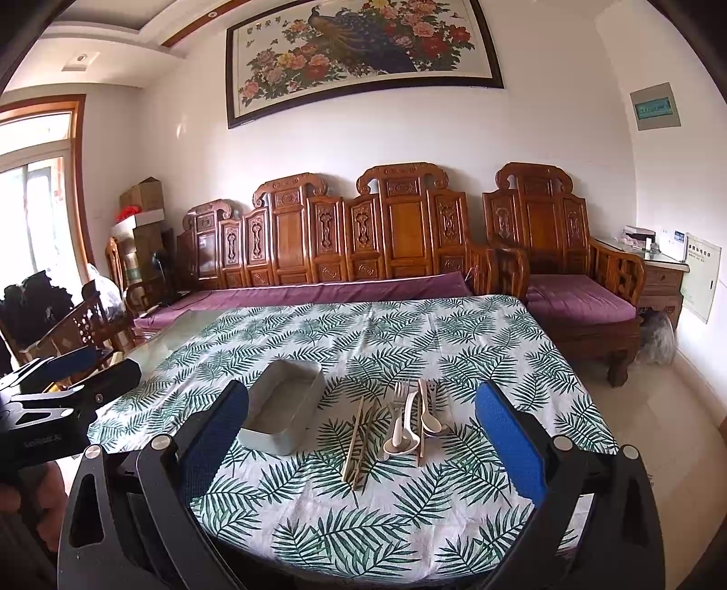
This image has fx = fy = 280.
Is the camera closer to the wooden armchair located at x=564, y=272 than to the spot at pixel x=414, y=368? Return a boolean.

false

Is the camera closer to the spot at pixel x=390, y=241 than to the fork located at x=399, y=400? Return a boolean.

false

Is the camera closer to the spot at pixel x=251, y=322 than to the empty grey metal tray located at x=284, y=413? Return a boolean.

false

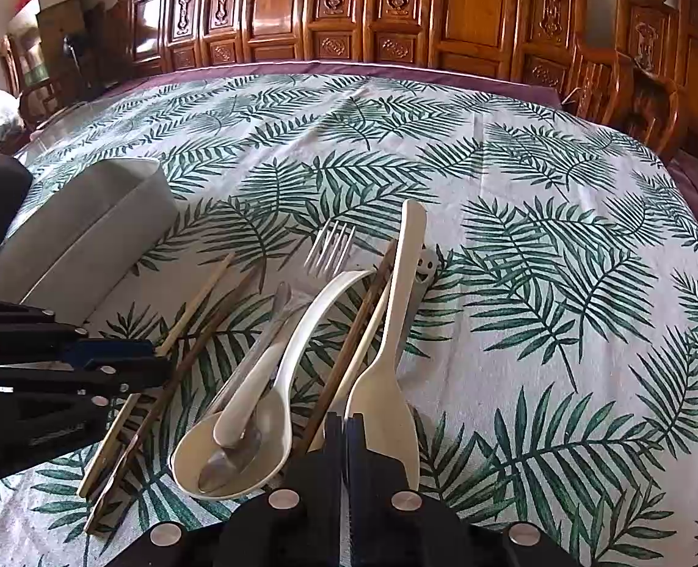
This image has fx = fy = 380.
Is the camera closer to the spot at pixel x=601, y=459 than to the spot at pixel x=209, y=139? Return a boolean.

true

Is the camera closer to the spot at pixel x=35, y=316 than to the spot at pixel x=31, y=245? Return a boolean.

true

Is the camera closer to the spot at pixel x=344, y=95 than to the spot at pixel x=485, y=228? Return a boolean.

false

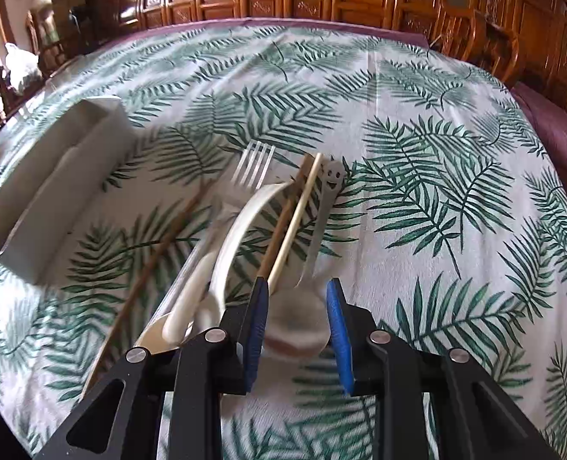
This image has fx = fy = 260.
Is the camera closer to the spot at pixel x=137, y=33 than to the smiling-face handle located at x=329, y=190? Return a boolean.

false

Is the camera closer to the spot at pixel x=372, y=68 than to the spot at pixel x=412, y=360? Return a boolean.

false

Is the camera closer to the spot at pixel x=322, y=371 than to the spot at pixel x=214, y=376? Return a boolean.

false

